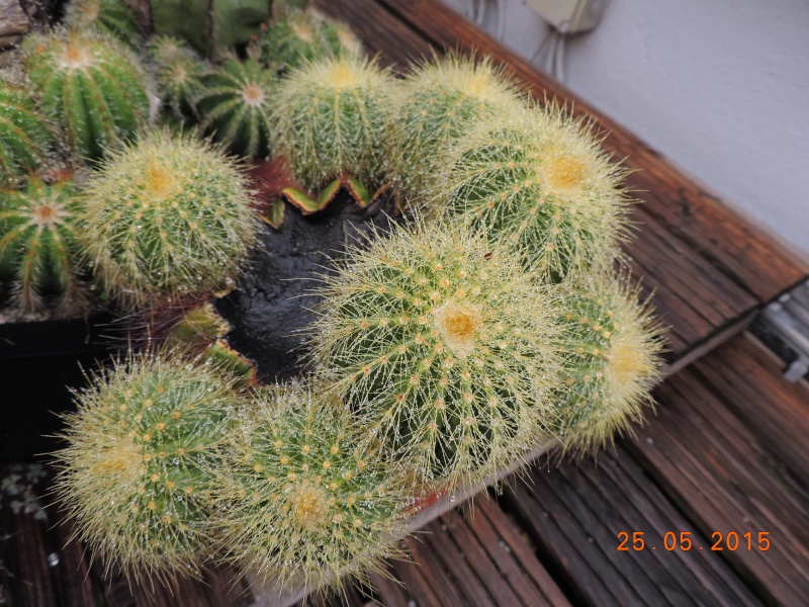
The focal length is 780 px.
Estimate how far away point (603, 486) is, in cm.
47.9
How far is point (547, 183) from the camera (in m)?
0.411
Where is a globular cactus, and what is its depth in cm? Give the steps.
Location: (441, 351)
Opposite edges: (372, 244), (510, 462)
Span in pixels = sqrt((510 - 372)**2 + (462 - 244)**2) = 258 px
Physical span ~ 12.0 cm
Depth = focal length * physical span / span in pixels = 780 * 12.0 / 258 = 36.3 cm
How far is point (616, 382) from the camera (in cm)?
42.6
